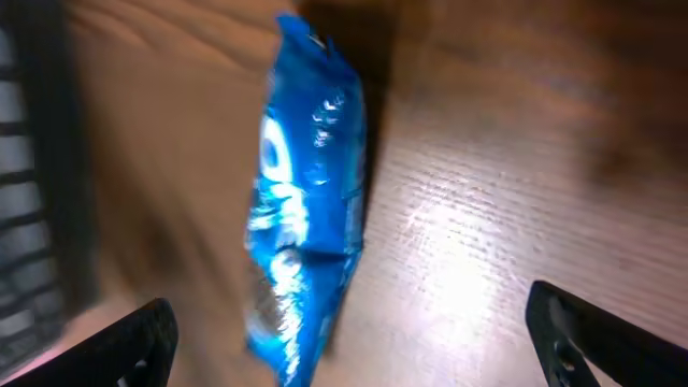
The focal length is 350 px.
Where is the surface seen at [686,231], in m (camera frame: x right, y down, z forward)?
(0.111, 0.013, 0.111)

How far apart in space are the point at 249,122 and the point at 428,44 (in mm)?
105

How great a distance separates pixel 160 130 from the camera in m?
0.240

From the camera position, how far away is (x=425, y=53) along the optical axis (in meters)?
0.137

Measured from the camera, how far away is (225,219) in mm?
232

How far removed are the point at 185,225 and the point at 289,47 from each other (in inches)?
6.91

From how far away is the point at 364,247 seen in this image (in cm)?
17.9

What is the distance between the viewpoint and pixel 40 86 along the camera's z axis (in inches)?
9.55

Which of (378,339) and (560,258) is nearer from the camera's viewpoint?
(560,258)

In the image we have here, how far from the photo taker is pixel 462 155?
0.140 m

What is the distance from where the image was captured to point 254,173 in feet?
0.672

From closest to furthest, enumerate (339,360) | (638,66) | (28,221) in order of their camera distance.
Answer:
(638,66), (339,360), (28,221)

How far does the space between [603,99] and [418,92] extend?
6.2 centimetres

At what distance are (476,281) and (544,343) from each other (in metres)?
0.067

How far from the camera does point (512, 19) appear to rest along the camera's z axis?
0.389 feet

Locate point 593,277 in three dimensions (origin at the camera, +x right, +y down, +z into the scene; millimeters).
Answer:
(94, 32, 128)

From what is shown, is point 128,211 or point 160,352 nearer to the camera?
point 160,352

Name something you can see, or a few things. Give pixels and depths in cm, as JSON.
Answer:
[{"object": "pack", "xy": [306, 204], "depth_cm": 14.9}]
